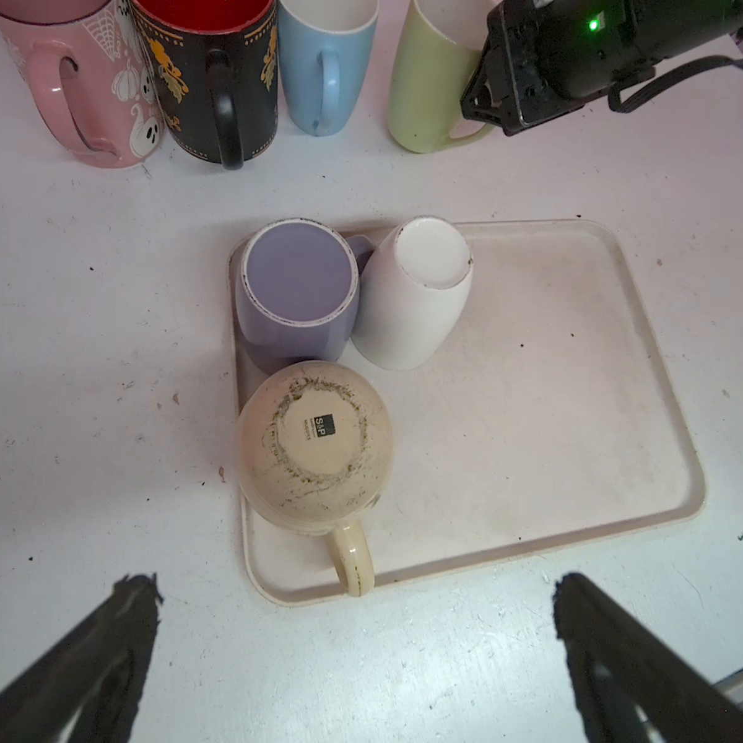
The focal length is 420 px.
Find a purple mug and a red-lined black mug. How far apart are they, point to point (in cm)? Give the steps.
Purple mug: pixel (298, 264), depth ≈ 26.4 cm
Red-lined black mug: pixel (211, 42), depth ≈ 28.4 cm
Gap in the image plane ≈ 16.0 cm
Depth gap = 28.4 - 26.4 = 2.0 cm
Total distance = √(gap in the image plane² + depth gap²) = √(16.0² + 2.0²) = 16.1 cm
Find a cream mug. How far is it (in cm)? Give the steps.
Position in the image: (314, 421)
Opposite edges: (238, 463), (384, 485)
Apparent span = √((384 - 238)² + (485 - 463)²) = 148 px
True span ≈ 8.4 cm
Depth = focal length × true span / apparent span = 420 × 8.4 / 148 = 23.8 cm
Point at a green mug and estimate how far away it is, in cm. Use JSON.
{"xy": [442, 39], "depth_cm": 31.4}
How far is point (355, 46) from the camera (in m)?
0.330
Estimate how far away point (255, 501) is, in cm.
23.8
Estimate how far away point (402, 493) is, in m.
0.315
